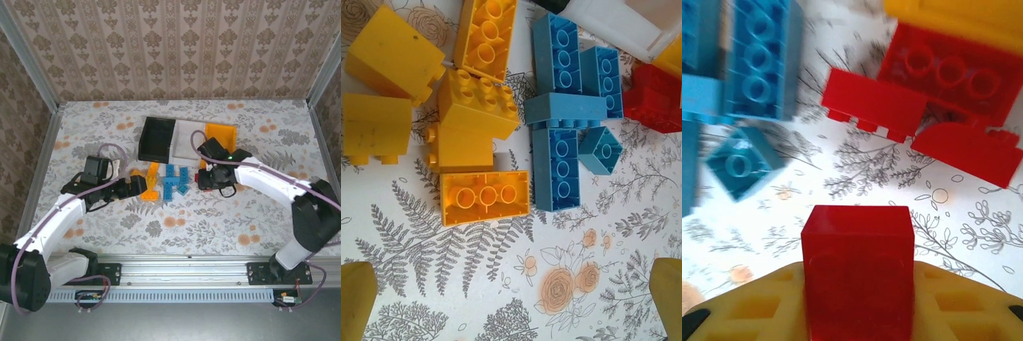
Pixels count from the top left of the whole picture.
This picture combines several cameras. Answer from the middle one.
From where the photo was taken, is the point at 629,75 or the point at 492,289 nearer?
the point at 492,289

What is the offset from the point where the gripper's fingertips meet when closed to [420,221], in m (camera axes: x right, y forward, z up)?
(-0.059, 0.085, 0.002)

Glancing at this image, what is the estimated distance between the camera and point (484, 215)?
0.180 m

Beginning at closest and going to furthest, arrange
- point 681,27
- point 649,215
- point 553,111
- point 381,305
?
1. point 381,305
2. point 553,111
3. point 681,27
4. point 649,215

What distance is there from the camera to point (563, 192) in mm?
222

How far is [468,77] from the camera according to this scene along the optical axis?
170 mm

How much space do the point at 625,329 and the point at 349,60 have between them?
0.349 meters

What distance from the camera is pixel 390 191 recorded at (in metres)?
0.168

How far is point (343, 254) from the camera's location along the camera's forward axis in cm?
15.4

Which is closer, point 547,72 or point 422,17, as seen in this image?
point 422,17

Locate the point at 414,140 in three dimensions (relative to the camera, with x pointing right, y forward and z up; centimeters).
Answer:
(-6.2, 17.6, 1.9)

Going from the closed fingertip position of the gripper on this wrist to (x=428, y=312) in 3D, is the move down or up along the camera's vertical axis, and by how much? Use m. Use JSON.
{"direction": "down", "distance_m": 0.060}

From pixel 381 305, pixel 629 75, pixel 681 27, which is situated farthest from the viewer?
pixel 629 75

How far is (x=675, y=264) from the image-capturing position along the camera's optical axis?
84mm

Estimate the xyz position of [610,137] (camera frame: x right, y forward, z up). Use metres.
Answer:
(0.090, 0.253, 0.029)

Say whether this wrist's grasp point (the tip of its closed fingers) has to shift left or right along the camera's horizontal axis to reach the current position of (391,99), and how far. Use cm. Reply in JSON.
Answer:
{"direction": "left", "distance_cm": 6.1}

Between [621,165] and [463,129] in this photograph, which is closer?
[463,129]

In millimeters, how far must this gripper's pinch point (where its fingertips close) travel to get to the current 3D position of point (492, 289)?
128

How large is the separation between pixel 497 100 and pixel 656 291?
136mm

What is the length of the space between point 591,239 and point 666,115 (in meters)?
0.150

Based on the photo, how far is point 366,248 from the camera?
0.526 feet

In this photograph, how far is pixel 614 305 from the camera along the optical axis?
0.949ft

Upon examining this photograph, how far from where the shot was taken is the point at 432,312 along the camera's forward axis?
0.182 metres

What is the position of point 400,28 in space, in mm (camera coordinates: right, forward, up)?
(-57, 140, 73)

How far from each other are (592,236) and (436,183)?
0.166 m

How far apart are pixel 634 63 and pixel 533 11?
0.469 ft

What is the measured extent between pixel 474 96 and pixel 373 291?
117mm
